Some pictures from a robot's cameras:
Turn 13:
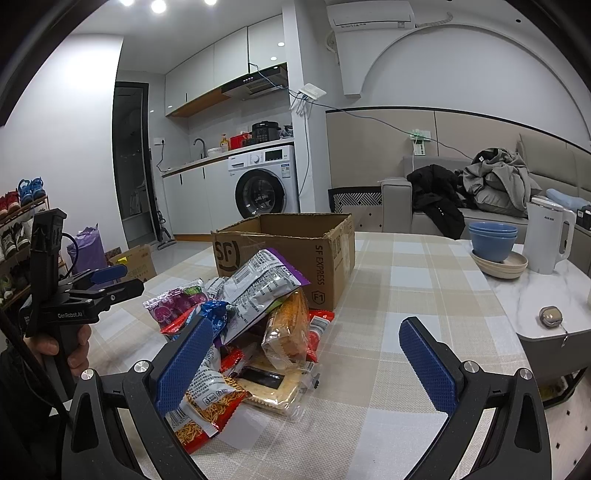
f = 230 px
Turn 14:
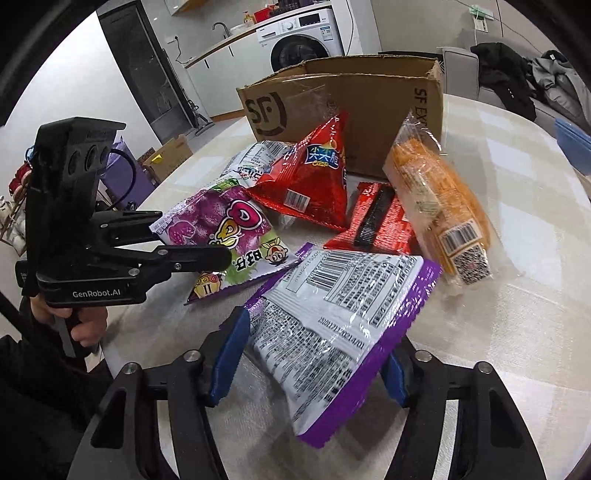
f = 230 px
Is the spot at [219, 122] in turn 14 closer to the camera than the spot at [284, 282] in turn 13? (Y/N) N.
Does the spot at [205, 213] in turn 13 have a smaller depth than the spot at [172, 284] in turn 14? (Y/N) N.
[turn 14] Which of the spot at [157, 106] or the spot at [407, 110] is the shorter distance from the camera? The spot at [407, 110].
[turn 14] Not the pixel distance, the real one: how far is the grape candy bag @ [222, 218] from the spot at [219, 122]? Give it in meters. 3.0 m.
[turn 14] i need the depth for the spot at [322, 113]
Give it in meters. 0.2 m.
